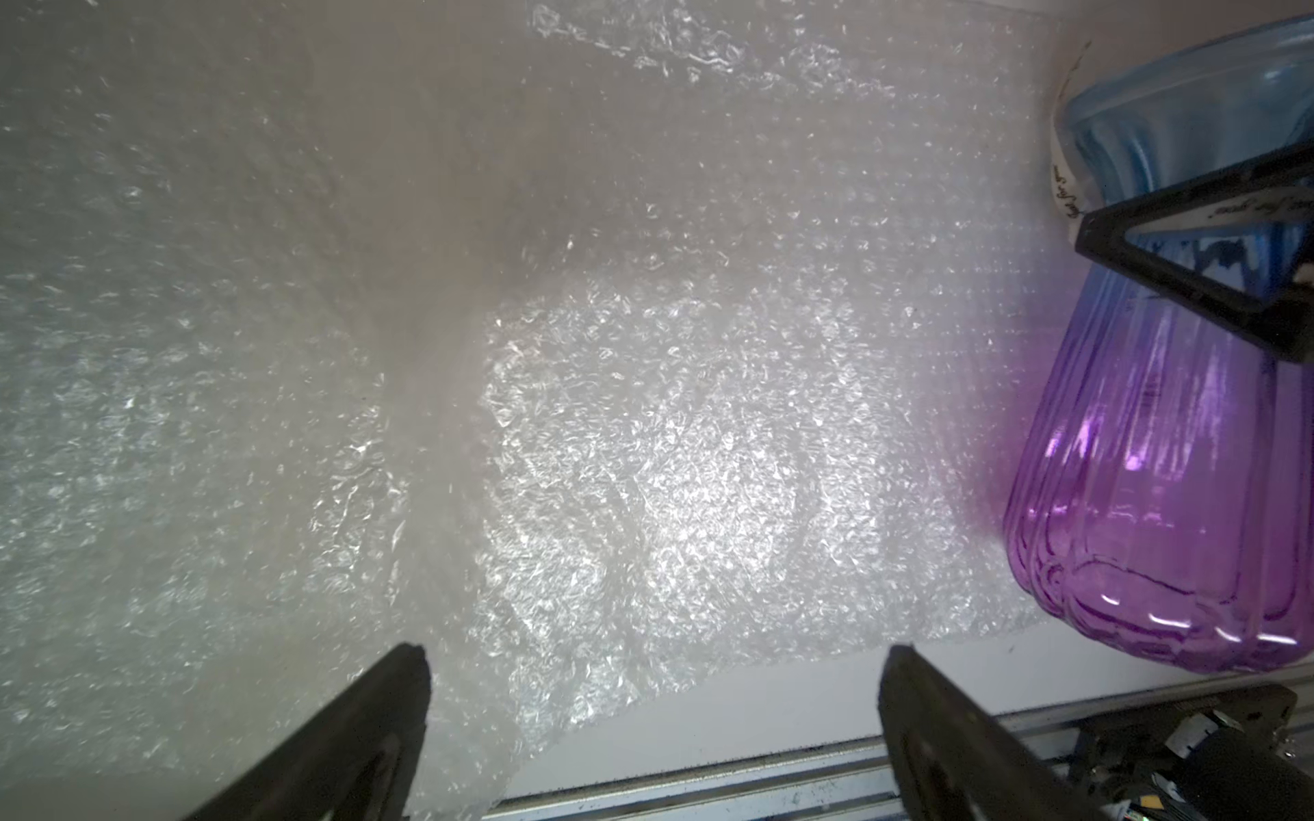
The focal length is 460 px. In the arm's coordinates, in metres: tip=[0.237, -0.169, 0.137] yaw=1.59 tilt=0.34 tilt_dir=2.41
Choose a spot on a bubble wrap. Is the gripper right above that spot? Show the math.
Bubble wrap: at (638, 427)
Going straight down, the gripper lands at: (593, 466)
Gap right in the image ~ 0.021 m
Gap up in the image ~ 0.017 m
Image right, in the arm's axes = (cos(yaw), sin(yaw)) = (cos(1.59), sin(1.59)) = (-0.019, 1.000)
Image up, in the arm's axes = (-sin(yaw), cos(yaw)) = (-1.000, -0.019)
Move = gap right * image right + gap up * image up = 0.021 * (-0.019, 1.000) + 0.017 * (-1.000, -0.019) = (-0.017, 0.021) m
Goal = tip + move = (0.237, -0.169) + (-0.017, 0.021) = (0.220, -0.148) m
Length of the move = sqrt((-0.017)**2 + 0.021**2) = 0.027 m
Lined up (within 0.02 m)? 0.027 >= 0.02, so no
